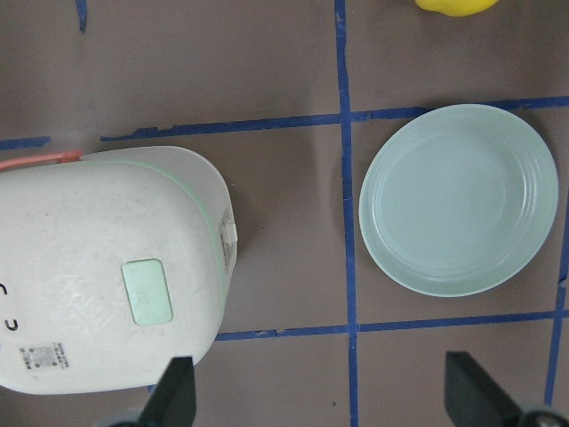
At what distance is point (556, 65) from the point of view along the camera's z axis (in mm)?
399

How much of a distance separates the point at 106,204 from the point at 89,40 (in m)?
0.229

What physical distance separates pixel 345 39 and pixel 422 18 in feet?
0.246

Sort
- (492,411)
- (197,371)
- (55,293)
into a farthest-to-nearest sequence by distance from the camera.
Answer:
(197,371) → (55,293) → (492,411)

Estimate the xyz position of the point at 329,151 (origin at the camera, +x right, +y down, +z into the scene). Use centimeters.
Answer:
(4.0, -6.1, 42.2)

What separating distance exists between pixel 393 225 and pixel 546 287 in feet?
0.648

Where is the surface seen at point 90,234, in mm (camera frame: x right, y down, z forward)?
(-123, 15, 252)

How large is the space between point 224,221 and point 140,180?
0.362 feet

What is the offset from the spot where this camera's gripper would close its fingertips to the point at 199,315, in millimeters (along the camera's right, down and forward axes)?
(-71, 10, 115)

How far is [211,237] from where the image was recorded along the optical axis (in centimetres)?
28.4

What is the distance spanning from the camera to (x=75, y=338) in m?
0.272

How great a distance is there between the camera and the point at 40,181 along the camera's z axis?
252 millimetres

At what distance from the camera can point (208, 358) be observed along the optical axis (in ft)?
1.599

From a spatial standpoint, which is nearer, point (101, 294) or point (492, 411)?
point (492, 411)

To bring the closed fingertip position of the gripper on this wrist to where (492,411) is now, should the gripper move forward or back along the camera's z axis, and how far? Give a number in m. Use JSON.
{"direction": "back", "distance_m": 0.046}

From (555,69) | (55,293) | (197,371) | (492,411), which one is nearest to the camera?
(492,411)

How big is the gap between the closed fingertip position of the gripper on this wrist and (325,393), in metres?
0.379

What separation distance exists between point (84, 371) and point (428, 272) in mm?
336

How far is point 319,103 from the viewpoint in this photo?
409 mm

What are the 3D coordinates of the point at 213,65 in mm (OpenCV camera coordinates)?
(-74, -141, 399)

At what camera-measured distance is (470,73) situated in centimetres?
40.1

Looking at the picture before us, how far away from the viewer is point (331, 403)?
50.4 centimetres

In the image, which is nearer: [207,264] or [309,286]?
[207,264]

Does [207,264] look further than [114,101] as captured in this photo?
No

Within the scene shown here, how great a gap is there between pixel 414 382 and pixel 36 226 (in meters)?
0.439

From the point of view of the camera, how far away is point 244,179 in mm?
429

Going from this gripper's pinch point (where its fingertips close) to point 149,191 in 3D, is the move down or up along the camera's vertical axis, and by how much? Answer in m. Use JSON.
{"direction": "up", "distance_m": 0.072}
